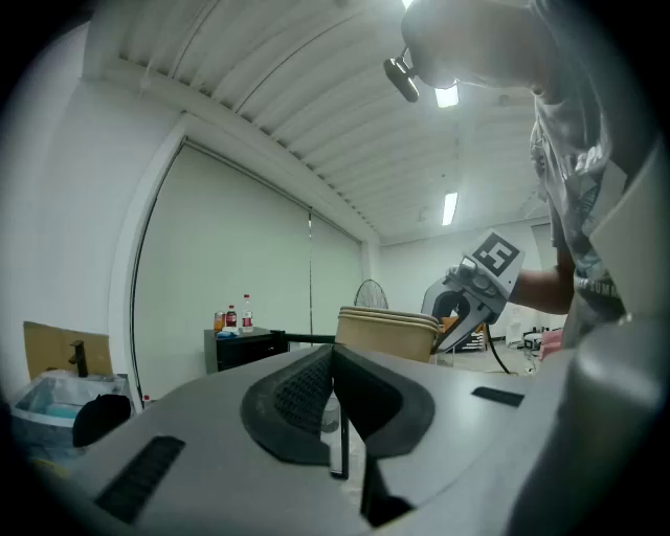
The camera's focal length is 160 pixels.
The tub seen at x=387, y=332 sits 0.7 ft from the camera.
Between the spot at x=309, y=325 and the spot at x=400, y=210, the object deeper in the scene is the spot at x=400, y=210.
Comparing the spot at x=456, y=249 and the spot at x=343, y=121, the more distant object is the spot at x=456, y=249.
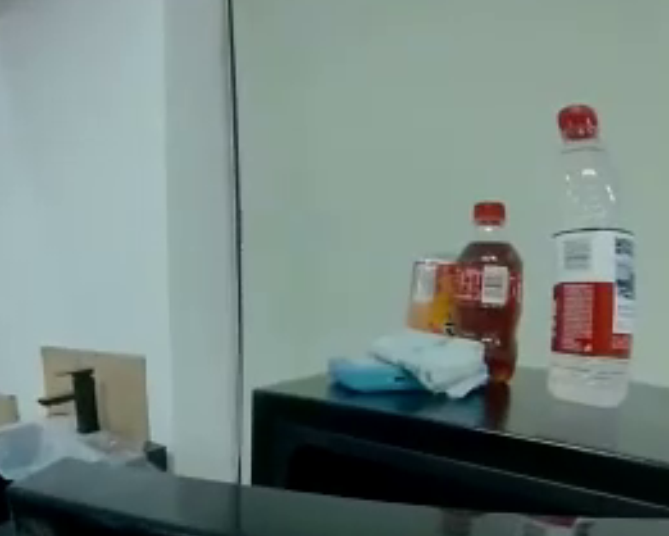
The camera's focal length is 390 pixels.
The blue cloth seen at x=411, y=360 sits 0.9 ft from the camera.
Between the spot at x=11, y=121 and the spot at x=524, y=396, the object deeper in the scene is the spot at x=11, y=121.
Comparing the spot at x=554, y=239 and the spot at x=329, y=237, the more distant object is the spot at x=329, y=237.
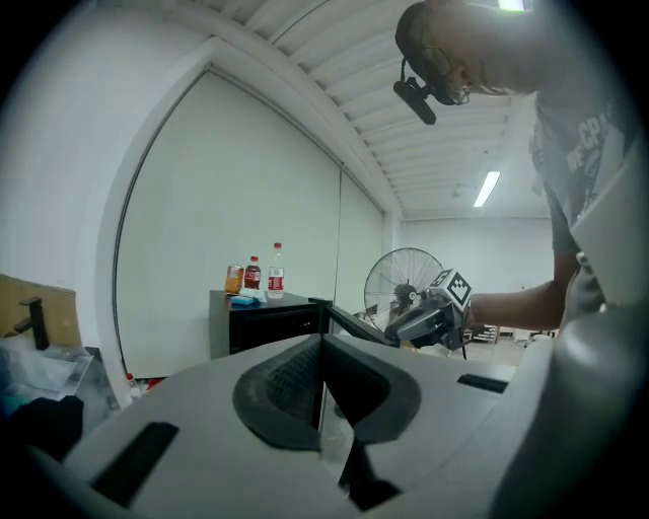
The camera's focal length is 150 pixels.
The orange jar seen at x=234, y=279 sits 1.8 ft from the camera.
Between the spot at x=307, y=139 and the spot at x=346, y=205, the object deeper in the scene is the spot at x=346, y=205.
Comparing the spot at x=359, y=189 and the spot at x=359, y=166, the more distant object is the spot at x=359, y=189.
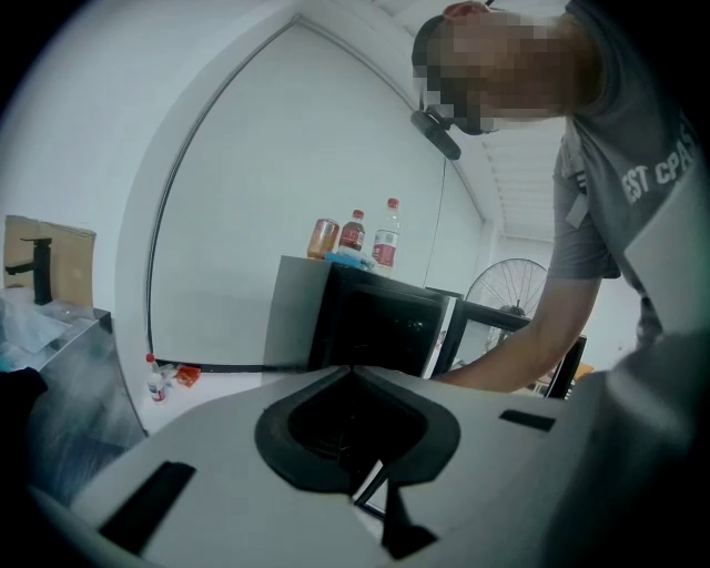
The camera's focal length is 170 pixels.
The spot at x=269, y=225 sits 2.2 ft from the camera.
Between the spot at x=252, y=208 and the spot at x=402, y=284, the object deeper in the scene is the spot at x=252, y=208.
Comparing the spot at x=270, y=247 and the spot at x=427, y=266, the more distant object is the spot at x=427, y=266.
